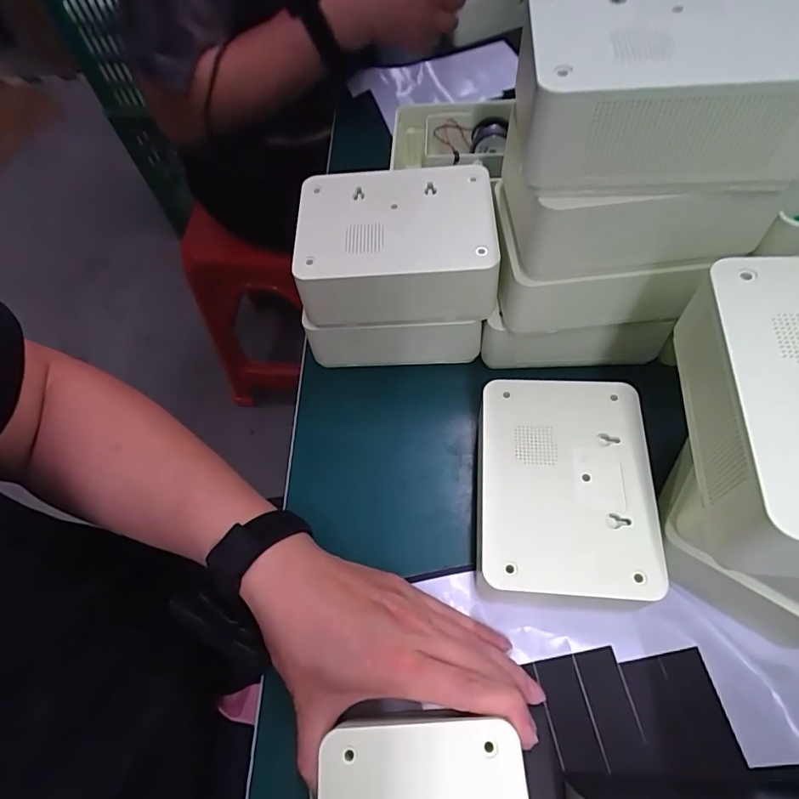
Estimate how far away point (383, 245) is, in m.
0.34
